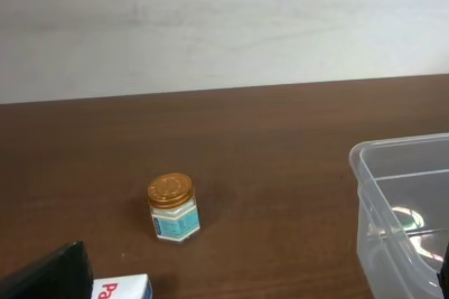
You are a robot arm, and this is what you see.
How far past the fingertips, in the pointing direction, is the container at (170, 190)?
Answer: around 183 millimetres
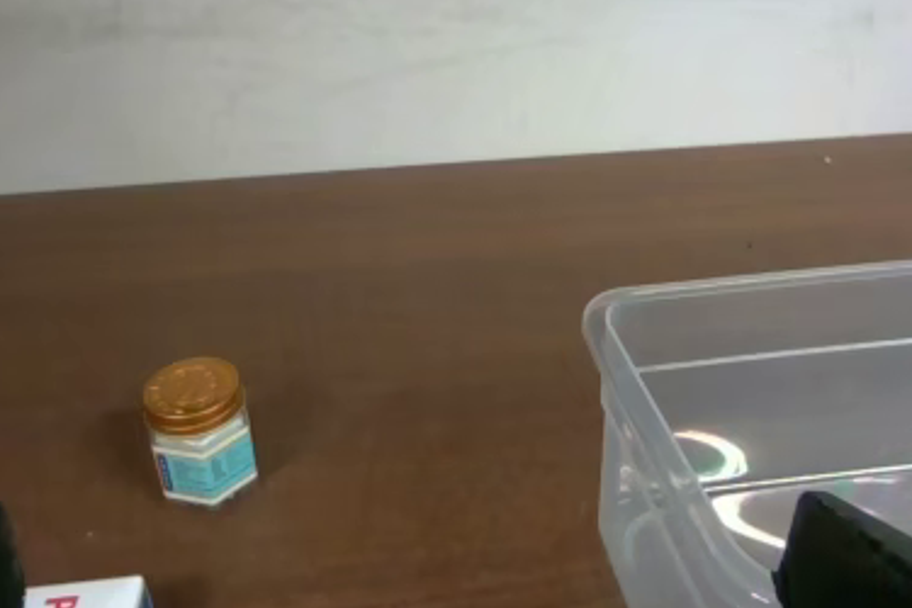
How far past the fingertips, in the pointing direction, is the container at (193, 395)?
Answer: around 182 millimetres
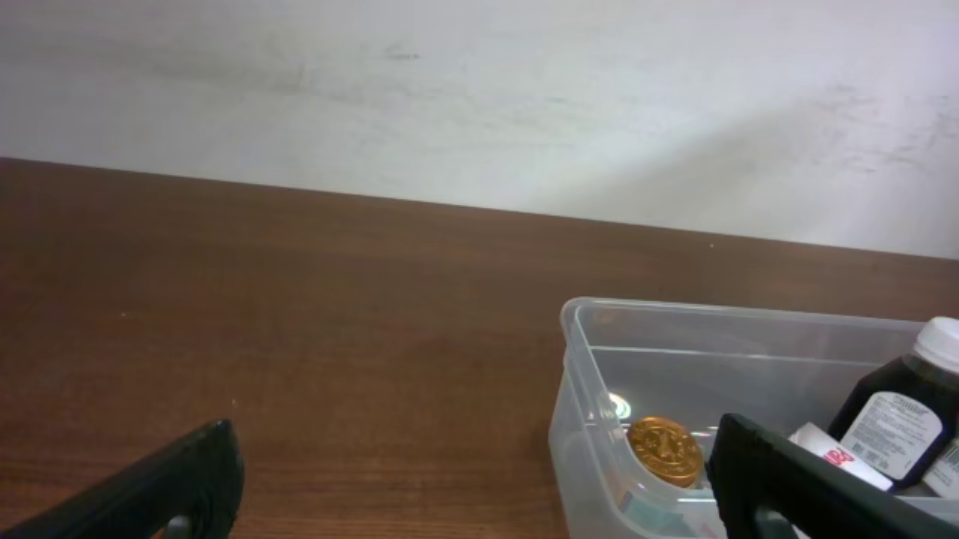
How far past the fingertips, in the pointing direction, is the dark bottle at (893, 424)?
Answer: around 157 millimetres
